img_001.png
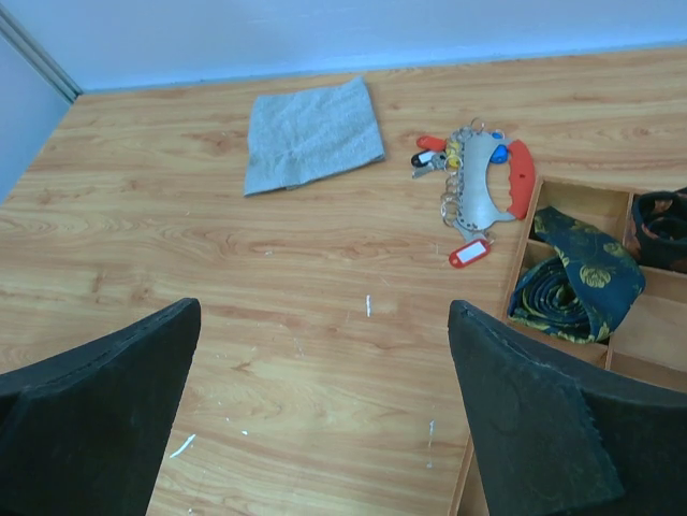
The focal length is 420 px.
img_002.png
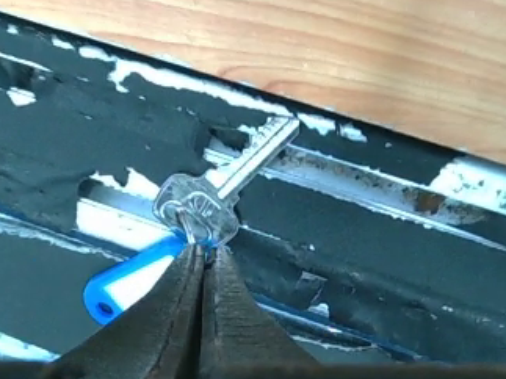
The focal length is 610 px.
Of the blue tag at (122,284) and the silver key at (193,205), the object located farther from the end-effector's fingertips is the blue tag.
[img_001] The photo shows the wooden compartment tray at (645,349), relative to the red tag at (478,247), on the right.
